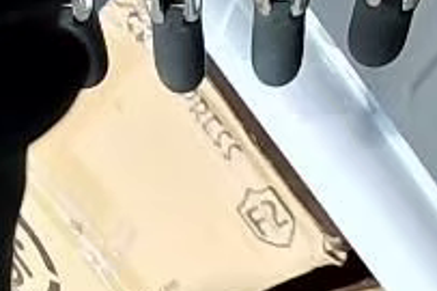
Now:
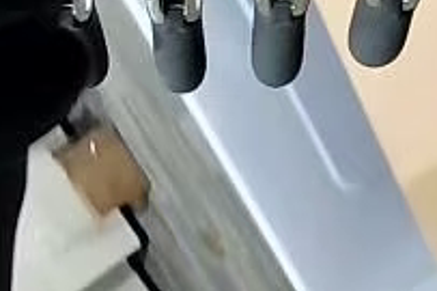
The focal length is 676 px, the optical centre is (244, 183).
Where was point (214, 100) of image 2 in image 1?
out of view
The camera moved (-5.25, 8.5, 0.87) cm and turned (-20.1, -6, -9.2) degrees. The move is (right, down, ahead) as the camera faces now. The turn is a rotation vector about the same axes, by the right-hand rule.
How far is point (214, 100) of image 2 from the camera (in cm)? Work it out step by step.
In image 1: out of view, so can't triangulate
Estimated depth ≈ 52.5 cm
